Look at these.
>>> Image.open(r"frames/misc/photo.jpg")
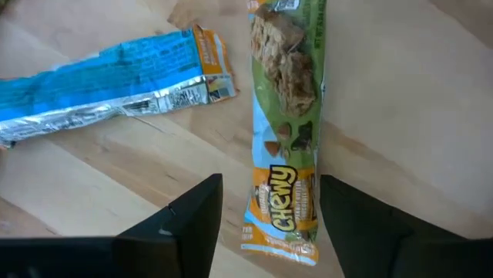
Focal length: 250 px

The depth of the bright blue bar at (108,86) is 119mm.
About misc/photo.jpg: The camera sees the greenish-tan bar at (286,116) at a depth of 115mm.
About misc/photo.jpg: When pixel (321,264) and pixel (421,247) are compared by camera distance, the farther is pixel (321,264).
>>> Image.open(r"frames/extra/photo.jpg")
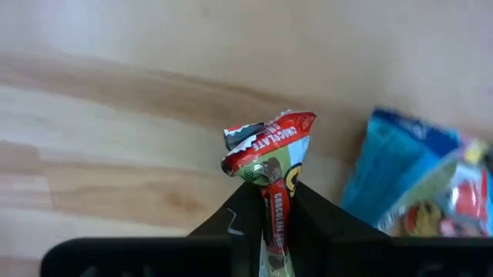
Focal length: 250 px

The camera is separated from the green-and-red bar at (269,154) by 79mm.
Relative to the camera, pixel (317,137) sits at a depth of 108mm.
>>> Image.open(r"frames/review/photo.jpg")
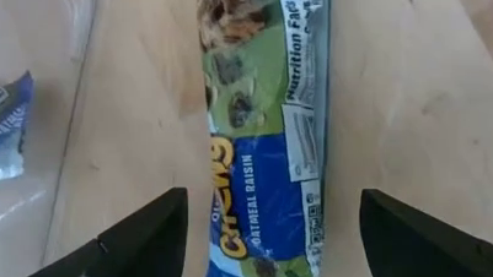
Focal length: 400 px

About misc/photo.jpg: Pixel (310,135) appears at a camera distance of 119mm.
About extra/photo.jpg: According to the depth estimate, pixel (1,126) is 110mm from the camera.
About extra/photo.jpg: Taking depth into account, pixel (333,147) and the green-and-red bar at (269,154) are 44mm apart.
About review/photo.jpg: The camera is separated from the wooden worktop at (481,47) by 112mm.
